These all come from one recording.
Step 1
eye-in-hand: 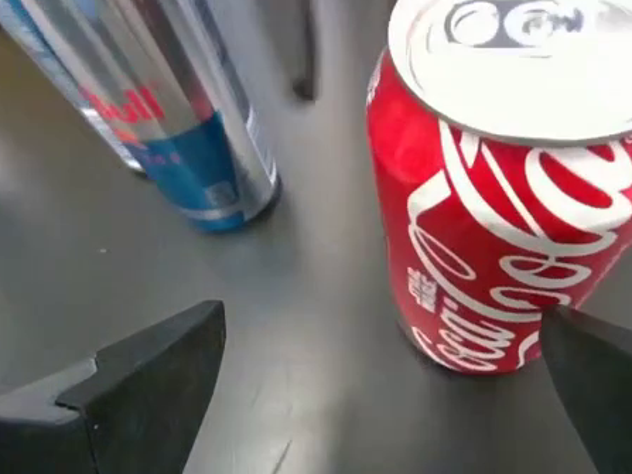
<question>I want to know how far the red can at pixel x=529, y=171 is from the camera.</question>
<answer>Approx. 7.3 cm</answer>
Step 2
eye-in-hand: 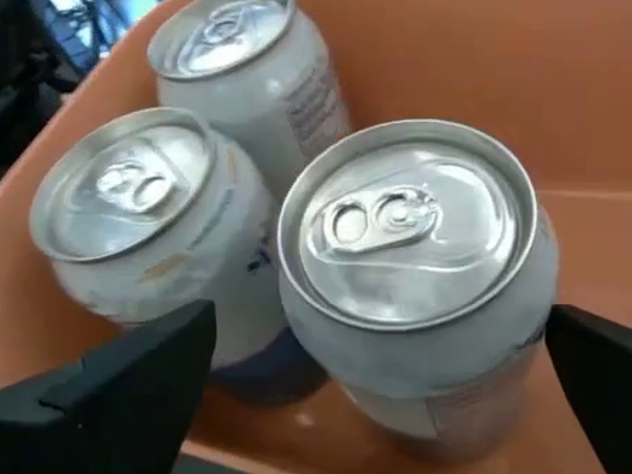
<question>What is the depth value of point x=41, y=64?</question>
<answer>Approx. 23.7 cm</answer>
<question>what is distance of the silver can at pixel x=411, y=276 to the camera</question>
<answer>Approx. 9.5 cm</answer>
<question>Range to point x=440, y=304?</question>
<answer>Approx. 9.1 cm</answer>
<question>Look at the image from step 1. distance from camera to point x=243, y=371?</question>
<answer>Approx. 18.5 cm</answer>
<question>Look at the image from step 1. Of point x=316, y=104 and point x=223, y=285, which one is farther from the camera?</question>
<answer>Point x=316, y=104</answer>
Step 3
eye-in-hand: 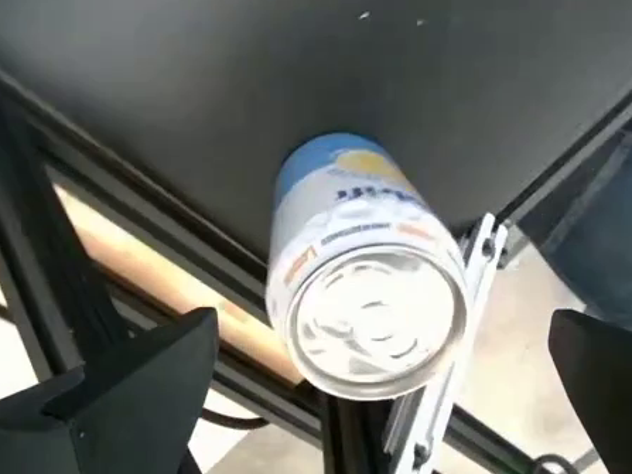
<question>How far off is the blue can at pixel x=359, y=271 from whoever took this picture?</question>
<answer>Approx. 12.2 cm</answer>
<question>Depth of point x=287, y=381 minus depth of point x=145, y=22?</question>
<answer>Approx. 8.2 cm</answer>
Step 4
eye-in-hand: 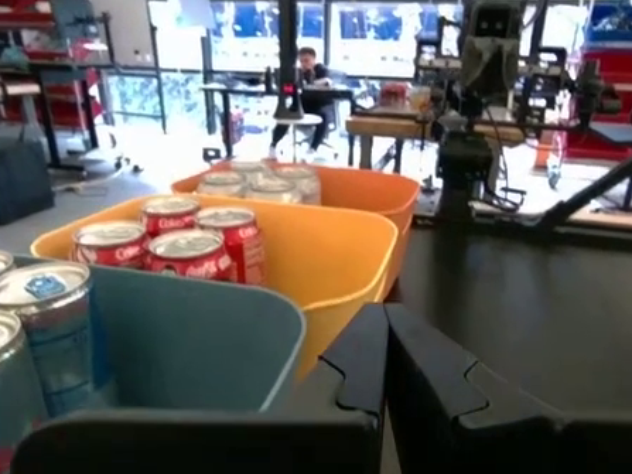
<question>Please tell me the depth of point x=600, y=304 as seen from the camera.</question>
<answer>Approx. 49.0 cm</answer>
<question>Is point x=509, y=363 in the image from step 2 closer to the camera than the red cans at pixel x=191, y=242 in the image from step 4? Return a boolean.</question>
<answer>True</answer>
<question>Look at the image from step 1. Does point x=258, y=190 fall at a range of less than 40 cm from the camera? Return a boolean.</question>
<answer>True</answer>
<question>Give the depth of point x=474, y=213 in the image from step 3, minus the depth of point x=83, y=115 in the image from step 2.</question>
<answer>7.5 cm</answer>
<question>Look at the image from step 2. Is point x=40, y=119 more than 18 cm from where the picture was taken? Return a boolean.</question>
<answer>True</answer>
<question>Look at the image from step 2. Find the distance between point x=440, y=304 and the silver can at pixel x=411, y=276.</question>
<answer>Approx. 0.8 cm</answer>
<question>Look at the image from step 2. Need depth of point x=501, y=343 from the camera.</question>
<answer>Approx. 9.3 cm</answer>
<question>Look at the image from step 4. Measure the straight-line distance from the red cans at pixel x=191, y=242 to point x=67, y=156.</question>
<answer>Approx. 436.2 cm</answer>
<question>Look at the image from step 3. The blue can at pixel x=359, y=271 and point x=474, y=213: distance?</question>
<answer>Approx. 15.0 cm</answer>
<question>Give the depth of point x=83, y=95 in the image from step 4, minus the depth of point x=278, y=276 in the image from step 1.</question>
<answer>378.4 cm</answer>
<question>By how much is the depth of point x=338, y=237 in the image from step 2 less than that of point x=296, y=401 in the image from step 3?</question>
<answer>17.6 cm</answer>
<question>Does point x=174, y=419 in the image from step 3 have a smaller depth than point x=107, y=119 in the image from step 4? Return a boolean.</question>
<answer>True</answer>
